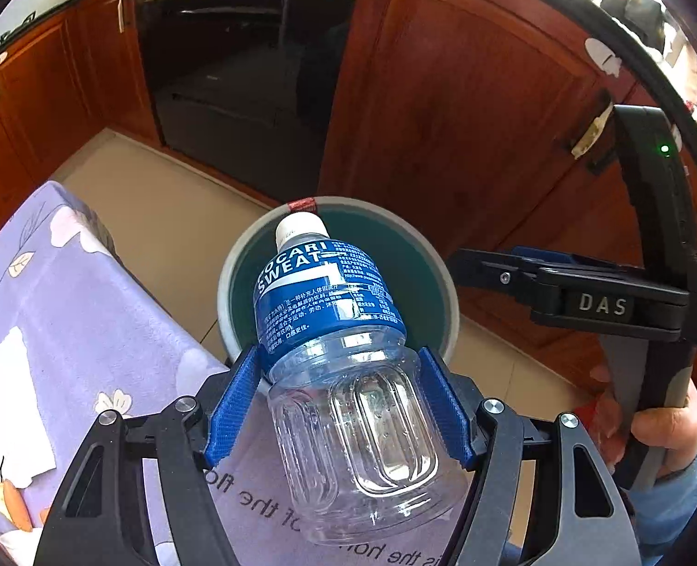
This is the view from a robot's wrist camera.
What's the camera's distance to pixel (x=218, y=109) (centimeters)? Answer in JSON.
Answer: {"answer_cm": 50.5}
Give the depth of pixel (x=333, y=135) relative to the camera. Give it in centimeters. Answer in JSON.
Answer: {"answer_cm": 44.9}
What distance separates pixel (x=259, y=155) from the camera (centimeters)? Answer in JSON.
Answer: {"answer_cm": 58.3}
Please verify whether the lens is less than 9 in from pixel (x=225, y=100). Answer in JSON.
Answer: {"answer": false}
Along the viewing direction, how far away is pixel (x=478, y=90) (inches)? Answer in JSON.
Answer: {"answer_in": 11.0}
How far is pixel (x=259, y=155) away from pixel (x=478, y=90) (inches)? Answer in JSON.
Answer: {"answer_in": 19.1}
